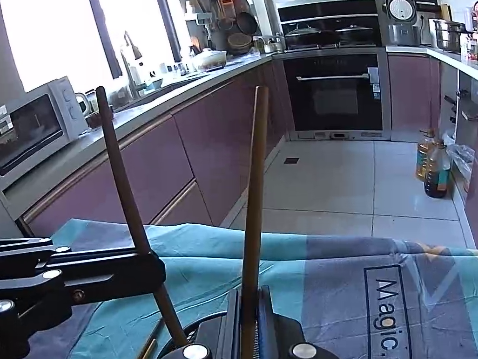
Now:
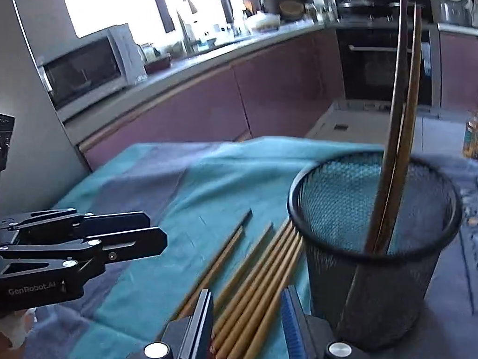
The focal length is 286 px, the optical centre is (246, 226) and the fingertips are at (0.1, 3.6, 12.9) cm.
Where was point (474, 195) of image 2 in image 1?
[393, 288]
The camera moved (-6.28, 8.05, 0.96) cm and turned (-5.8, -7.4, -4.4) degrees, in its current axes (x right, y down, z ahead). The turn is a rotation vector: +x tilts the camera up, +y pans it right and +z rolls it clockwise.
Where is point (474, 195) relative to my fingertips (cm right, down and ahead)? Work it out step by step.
In image 1: (393, 288)
Lens distortion: too large to triangulate
Depth ≈ 22.9 cm
Right of the camera ≈ 23.8 cm
Down from the camera ≈ -3.3 cm
Offset = (right, down, depth) − fingertips = (23.8, -3.3, 22.9) − (0.1, 3.6, 12.9) = (23.7, -6.9, 10.0) cm
Would the fingertips close on that exact spot? no
